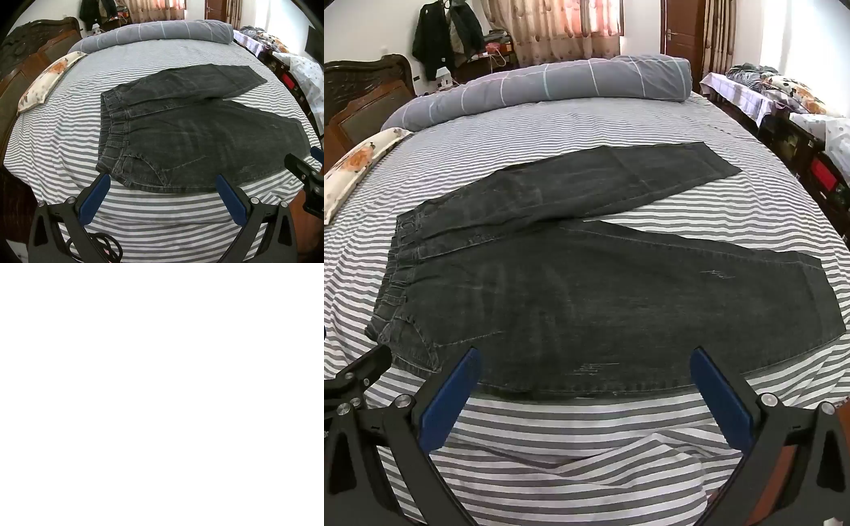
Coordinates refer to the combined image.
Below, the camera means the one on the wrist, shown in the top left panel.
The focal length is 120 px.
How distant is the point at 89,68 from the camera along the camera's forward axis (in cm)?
56.7

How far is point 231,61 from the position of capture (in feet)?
1.778

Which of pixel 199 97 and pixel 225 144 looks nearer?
pixel 225 144

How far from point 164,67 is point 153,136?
34.6cm

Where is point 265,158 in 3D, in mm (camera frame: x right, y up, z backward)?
(290, -61, -257)

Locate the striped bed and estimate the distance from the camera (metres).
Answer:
(60, 141), 0.305 metres

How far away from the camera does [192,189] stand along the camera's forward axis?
0.241 m

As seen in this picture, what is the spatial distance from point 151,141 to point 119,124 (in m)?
0.105

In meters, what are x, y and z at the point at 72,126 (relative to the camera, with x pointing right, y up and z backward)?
(-0.300, 0.032, -0.334)

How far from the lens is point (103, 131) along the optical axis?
1.043 feet

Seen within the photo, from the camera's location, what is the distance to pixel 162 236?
20.9cm

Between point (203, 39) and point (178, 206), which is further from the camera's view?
point (203, 39)

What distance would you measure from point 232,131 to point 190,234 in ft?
0.909

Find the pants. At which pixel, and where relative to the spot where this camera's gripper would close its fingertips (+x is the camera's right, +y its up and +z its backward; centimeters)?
(182,129), offset (4.9, 5.2, -17.5)

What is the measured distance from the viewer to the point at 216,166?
25.8cm

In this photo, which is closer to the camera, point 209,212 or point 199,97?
point 209,212

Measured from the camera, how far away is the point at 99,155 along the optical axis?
0.919ft

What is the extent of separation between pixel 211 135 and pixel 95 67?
0.692m

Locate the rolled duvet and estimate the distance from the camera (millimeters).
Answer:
[162,30], 723 millimeters

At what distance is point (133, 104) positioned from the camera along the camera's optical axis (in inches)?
13.92
